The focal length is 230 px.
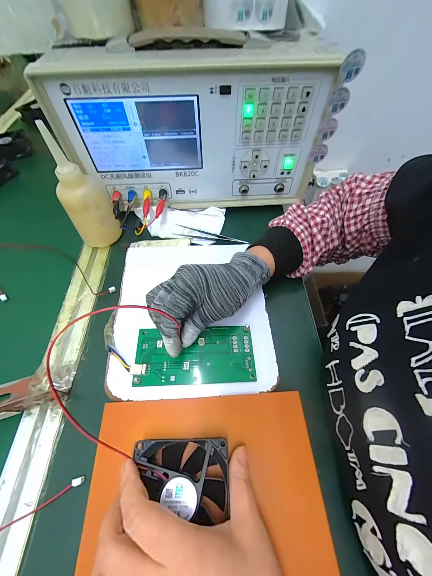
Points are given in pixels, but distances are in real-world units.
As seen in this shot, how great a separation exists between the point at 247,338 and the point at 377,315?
0.134m

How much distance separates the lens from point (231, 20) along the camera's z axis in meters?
0.275

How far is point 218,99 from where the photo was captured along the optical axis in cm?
27.7

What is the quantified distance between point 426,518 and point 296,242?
10.04 inches

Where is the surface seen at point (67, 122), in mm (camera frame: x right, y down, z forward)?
(-188, -208, 288)

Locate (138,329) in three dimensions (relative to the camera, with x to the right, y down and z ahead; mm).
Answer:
(-95, 51, 279)

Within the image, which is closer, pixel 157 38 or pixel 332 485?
pixel 332 485

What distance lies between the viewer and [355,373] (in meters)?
0.201

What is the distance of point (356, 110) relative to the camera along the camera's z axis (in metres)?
0.427

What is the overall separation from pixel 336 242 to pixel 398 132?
1.227ft

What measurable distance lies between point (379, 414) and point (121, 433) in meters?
0.226

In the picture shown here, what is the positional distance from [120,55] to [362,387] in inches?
16.83

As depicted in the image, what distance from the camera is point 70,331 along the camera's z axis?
297mm

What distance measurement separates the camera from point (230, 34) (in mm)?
274

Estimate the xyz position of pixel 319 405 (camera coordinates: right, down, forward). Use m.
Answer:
(0.113, 0.128, 0.249)

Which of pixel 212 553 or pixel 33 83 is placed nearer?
pixel 212 553

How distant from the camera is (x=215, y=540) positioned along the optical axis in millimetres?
150

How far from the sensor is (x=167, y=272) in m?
0.335

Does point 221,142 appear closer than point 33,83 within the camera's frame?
No

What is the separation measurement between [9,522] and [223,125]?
0.487 meters

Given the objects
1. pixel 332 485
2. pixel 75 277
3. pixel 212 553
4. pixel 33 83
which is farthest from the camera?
pixel 75 277

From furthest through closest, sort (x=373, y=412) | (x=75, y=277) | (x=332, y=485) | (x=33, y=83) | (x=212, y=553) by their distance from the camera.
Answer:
1. (x=75, y=277)
2. (x=33, y=83)
3. (x=332, y=485)
4. (x=373, y=412)
5. (x=212, y=553)

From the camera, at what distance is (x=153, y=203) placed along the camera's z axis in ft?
1.274
